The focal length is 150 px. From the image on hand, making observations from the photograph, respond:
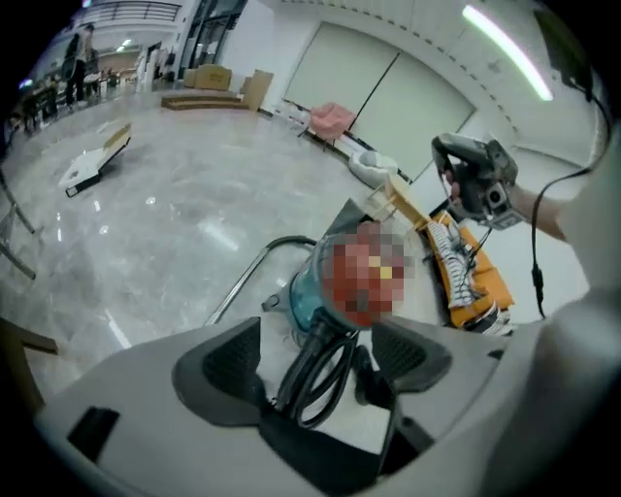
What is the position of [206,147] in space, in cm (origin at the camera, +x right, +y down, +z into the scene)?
(-96.5, -90.9, 99.2)

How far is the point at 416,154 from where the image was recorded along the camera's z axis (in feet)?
7.485

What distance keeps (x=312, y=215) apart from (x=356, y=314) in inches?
34.25

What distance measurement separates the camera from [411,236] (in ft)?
6.262

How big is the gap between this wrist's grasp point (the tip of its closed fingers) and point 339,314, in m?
0.248

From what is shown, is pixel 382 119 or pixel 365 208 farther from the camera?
pixel 382 119

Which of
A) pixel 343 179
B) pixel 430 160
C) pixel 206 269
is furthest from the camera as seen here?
pixel 430 160

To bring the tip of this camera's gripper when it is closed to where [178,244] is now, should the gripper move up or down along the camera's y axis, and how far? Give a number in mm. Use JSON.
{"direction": "up", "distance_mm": 70}

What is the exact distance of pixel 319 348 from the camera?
31.1 centimetres

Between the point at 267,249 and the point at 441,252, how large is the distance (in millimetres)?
1887

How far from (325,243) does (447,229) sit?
2.129m

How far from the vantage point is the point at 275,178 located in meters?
1.151

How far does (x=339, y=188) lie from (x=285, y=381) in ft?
5.620

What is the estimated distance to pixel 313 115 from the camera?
204.3 centimetres

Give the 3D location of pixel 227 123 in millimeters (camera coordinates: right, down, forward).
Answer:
(-1179, -1707, 1485)

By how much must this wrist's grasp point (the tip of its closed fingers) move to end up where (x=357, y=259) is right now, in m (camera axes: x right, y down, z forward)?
(0.096, -0.025, 0.225)

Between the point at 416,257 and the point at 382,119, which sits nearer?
the point at 416,257

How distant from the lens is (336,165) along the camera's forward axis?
214.2cm

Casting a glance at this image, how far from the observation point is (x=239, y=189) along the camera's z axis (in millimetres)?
882

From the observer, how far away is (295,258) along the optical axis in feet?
2.567

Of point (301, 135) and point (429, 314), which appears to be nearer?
point (429, 314)

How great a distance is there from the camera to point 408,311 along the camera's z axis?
3.159 ft

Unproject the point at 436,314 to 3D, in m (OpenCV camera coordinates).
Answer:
(1.205, 0.652, 1.120)

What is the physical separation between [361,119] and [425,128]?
126.2 cm

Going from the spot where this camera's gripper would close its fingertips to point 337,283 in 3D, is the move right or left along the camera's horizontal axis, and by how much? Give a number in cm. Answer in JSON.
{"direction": "right", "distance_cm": 4.8}

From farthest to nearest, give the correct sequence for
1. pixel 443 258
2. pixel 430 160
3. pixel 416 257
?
1. pixel 430 160
2. pixel 416 257
3. pixel 443 258

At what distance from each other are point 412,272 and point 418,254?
0.505 meters
